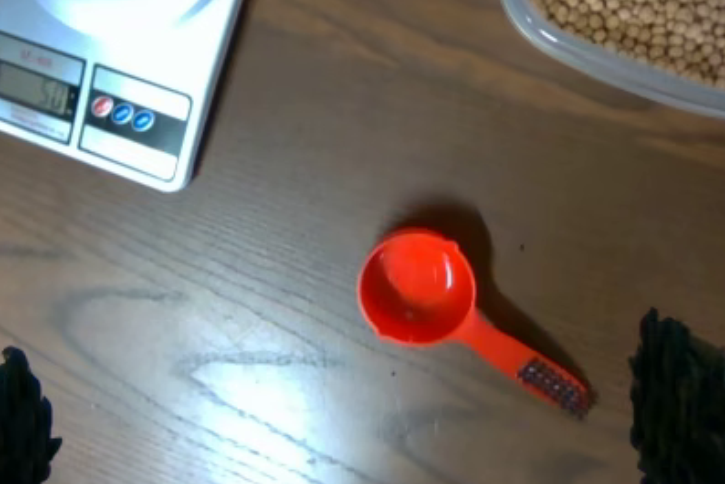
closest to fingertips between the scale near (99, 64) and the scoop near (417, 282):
The scoop
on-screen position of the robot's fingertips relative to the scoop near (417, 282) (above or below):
Below
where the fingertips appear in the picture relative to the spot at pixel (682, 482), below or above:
Above
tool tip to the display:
13.7 in
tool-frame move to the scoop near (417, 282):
Right 2.2 in, down 4.9 in, forward 8.5 in
